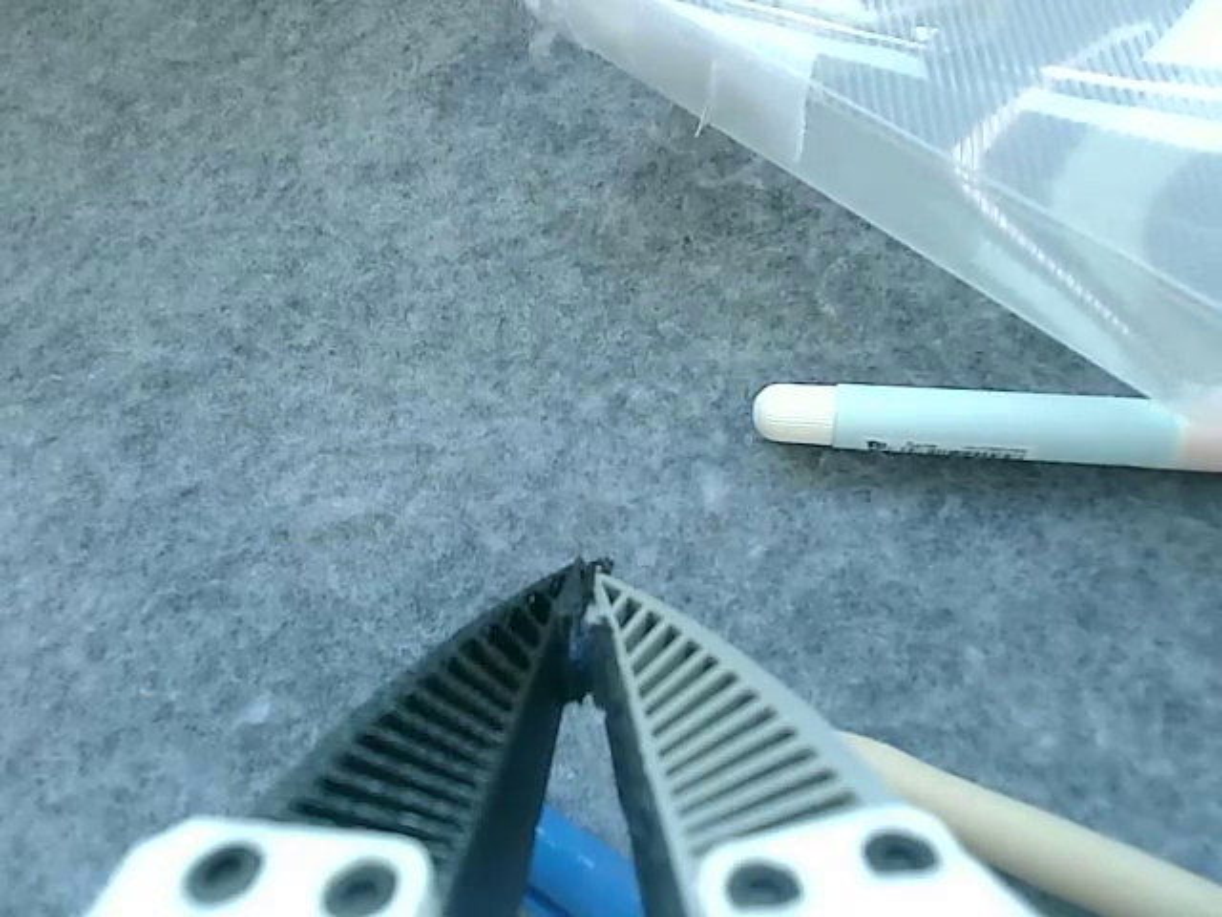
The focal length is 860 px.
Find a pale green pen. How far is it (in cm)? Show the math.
Position in the image: (974, 426)
Edges: (985, 457), (989, 392)
Span in the image = sqrt((989 - 985)^2 + (457 - 392)^2) = 65 px
Real span: about 1.3 cm
Depth = focal length * real span / span in the image = 860 * 1.3 / 65 = 17.2 cm
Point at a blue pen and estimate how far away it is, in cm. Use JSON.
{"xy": [575, 877], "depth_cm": 14.5}
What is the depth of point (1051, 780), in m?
0.15
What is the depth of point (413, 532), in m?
0.19
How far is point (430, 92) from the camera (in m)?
0.25
